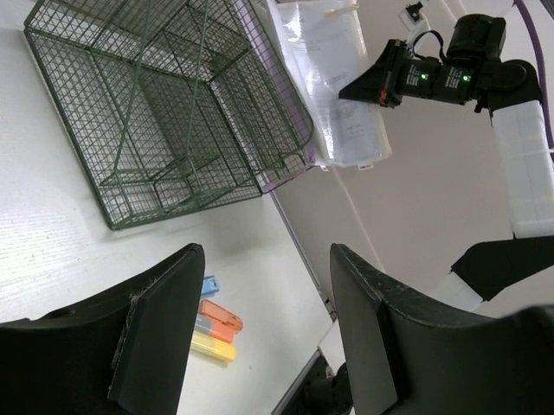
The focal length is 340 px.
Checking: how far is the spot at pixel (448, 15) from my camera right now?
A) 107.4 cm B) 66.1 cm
B
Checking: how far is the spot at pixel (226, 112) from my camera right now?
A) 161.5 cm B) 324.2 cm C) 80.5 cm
C
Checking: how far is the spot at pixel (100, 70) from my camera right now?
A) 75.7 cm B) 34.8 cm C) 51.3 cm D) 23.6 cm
C
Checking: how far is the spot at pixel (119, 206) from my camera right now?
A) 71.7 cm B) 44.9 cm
B
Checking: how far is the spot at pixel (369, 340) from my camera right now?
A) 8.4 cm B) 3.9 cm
A
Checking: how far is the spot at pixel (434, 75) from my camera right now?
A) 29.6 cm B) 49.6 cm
B
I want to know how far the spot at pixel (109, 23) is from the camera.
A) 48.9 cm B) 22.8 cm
A
